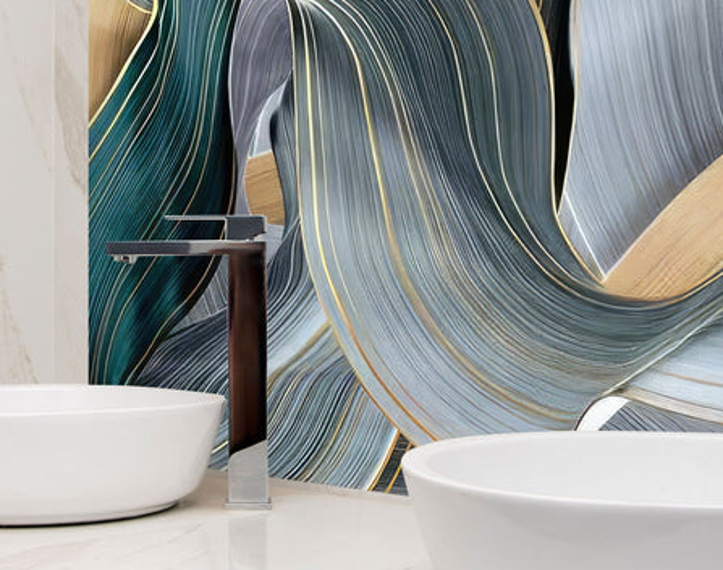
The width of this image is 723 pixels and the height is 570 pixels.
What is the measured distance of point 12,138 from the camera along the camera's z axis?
205 centimetres

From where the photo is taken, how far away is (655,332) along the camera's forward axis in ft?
4.34

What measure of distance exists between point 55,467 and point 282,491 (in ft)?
1.11

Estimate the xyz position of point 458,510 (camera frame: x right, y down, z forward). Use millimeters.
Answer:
(68, 157, 890)

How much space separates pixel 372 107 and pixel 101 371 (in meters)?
0.67

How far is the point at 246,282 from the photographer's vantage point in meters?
1.56

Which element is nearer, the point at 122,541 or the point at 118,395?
the point at 122,541

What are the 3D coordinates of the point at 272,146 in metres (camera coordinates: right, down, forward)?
(-0.12, -0.18, 1.71)

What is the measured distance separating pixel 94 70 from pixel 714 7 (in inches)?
41.7

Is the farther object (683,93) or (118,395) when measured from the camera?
(118,395)

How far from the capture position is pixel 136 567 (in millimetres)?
1271

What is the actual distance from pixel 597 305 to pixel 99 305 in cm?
91

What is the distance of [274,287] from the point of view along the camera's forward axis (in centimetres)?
171

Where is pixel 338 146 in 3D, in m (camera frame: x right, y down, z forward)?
(-0.03, -0.18, 1.63)

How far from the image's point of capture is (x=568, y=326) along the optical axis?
1391mm

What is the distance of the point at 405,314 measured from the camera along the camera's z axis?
155cm

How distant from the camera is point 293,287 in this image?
5.53 ft

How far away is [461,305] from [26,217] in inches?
34.2

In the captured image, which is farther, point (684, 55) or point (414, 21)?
point (414, 21)

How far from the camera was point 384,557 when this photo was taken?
1261 millimetres

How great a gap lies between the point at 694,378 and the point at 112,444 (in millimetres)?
636
